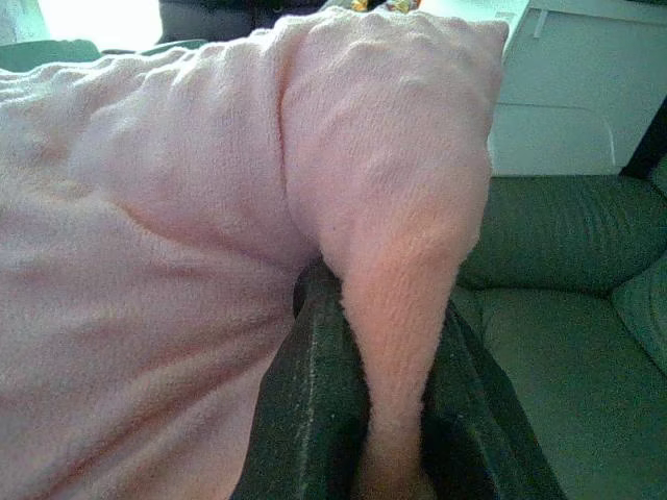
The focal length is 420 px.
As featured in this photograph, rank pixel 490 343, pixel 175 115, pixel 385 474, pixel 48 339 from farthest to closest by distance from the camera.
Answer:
pixel 490 343 > pixel 175 115 > pixel 48 339 > pixel 385 474

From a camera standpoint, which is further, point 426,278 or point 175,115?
point 175,115

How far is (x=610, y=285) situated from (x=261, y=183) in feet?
2.73

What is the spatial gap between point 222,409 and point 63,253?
1.95 inches

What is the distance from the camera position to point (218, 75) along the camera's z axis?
0.10 m

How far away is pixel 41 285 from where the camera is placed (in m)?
0.09

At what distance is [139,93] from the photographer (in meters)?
0.12

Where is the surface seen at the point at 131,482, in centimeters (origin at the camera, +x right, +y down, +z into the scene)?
(-3.9, 4.5, 8.1)

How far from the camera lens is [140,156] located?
10.4 centimetres

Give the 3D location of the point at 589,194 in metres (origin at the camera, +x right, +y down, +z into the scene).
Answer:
(0.462, -0.092, 0.773)

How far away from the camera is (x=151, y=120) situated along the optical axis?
108 mm

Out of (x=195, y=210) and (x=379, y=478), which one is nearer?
(x=379, y=478)

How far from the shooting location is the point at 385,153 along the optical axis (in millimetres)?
72

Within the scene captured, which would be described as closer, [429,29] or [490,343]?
[429,29]

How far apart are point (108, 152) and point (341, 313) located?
8.0cm

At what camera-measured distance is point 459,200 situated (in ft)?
0.22

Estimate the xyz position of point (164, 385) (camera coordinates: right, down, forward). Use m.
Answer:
(-0.036, 0.030, 0.090)

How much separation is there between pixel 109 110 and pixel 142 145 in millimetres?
23

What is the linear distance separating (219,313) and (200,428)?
0.084ft

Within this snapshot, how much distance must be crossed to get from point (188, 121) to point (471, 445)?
9.2 centimetres

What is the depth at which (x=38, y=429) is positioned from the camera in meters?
0.08

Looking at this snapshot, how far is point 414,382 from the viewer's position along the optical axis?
6.1cm

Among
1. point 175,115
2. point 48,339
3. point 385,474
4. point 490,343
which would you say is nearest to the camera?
point 385,474
